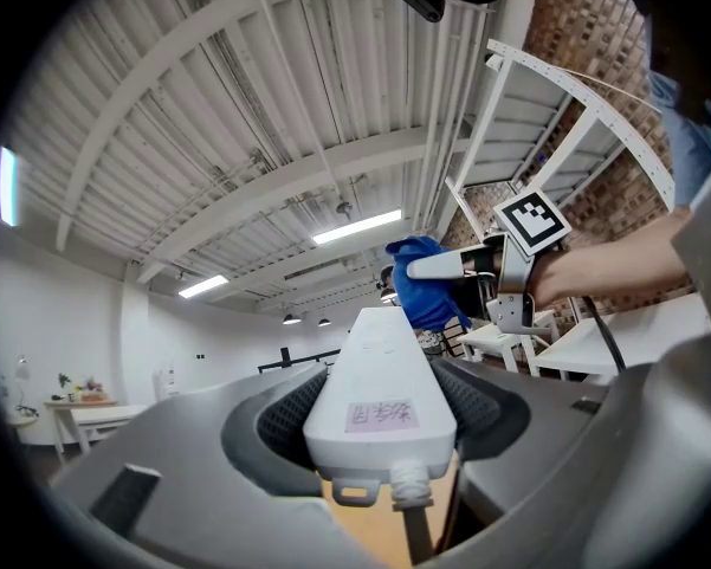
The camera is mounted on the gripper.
In the actual world, the point at 376,260 is how far from the point at 346,198? -> Roughly 1.99m.
the depth at the point at 417,290? -> Roughly 0.21m from the viewpoint.
Would you say the point at 346,198 is behind the point at 381,232, depth-wise, from the camera's view? Answer yes or no. -> no
Which object, the point at 402,296 or the point at 303,136, has more distance to the camera? -> That's the point at 303,136.
i need the depth for the point at 376,260 -> 4.04m or so.
